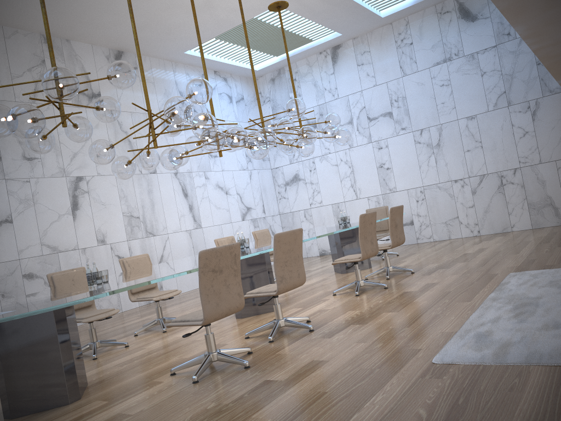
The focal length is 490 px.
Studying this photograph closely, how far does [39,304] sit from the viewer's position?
11.5ft

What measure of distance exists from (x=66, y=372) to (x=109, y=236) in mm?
5218

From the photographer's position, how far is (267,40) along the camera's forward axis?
35.5ft

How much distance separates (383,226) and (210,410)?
714 cm

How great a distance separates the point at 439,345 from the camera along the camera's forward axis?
3540 mm

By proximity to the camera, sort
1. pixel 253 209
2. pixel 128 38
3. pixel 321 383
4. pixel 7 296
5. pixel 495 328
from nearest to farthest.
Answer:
pixel 321 383, pixel 495 328, pixel 7 296, pixel 128 38, pixel 253 209

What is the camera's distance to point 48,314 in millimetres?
3797

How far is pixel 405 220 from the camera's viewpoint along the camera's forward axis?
36.6 ft

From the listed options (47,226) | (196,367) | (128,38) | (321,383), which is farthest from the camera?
(128,38)

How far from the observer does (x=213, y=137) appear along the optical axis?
541cm

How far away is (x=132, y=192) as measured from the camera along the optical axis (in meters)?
9.34

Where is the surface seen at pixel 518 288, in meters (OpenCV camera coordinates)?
(2.33, 0.76, 4.75)

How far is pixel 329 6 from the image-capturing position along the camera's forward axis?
9442 mm

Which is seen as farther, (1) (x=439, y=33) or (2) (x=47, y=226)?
(1) (x=439, y=33)

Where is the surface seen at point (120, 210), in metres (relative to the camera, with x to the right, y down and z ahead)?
(-2.98, -0.01, 9.06)

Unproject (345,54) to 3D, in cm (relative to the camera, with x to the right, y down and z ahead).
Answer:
(156, -373, 1164)

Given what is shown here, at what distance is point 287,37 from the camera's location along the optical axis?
35.8 feet

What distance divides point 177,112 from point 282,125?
2.74 meters

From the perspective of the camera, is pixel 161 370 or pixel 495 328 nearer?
pixel 495 328

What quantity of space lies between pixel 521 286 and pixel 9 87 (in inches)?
307

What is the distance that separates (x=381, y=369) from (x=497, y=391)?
2.74 feet

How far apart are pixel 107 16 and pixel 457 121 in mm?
7137

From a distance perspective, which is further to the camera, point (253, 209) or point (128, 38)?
point (253, 209)
